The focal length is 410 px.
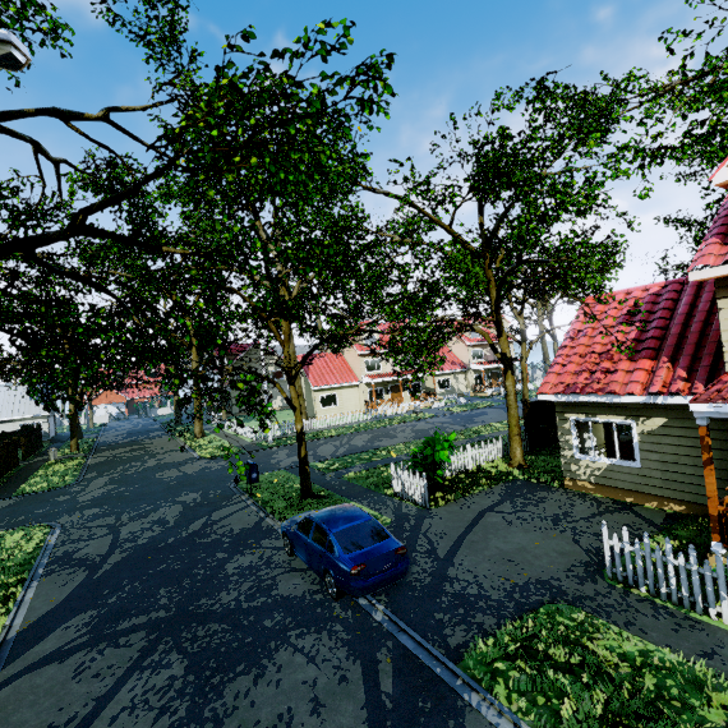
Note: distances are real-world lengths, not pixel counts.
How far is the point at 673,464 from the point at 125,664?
13929 millimetres

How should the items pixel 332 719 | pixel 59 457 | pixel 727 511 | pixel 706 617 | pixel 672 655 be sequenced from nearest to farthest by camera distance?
pixel 332 719
pixel 672 655
pixel 706 617
pixel 727 511
pixel 59 457

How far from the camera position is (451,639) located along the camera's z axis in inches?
300

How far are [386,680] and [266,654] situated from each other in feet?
7.61

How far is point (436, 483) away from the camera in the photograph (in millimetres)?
16388

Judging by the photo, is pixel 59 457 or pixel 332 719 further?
pixel 59 457

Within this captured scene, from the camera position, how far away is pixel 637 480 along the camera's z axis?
12.6 m

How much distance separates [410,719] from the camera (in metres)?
6.03

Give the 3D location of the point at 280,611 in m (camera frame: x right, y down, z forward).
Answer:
(-1.85, 5.35, 8.93)

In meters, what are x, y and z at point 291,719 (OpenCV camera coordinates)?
(-1.09, 5.27, 6.15)

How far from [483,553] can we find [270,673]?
5763mm

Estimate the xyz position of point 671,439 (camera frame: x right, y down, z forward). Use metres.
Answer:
(8.43, 2.08, 11.74)

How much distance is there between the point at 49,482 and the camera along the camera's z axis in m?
23.9

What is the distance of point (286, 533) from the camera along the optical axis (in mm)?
11421

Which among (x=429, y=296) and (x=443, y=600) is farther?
(x=429, y=296)

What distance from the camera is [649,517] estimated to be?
11.5 m

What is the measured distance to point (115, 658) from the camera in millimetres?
7777

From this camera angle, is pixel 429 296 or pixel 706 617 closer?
pixel 706 617

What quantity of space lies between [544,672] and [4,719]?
28.6ft

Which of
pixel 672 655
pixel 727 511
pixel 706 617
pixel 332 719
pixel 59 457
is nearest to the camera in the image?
pixel 332 719

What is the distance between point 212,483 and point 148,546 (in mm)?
7237

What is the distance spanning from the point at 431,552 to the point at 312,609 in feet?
11.4

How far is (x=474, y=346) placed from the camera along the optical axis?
50011 mm
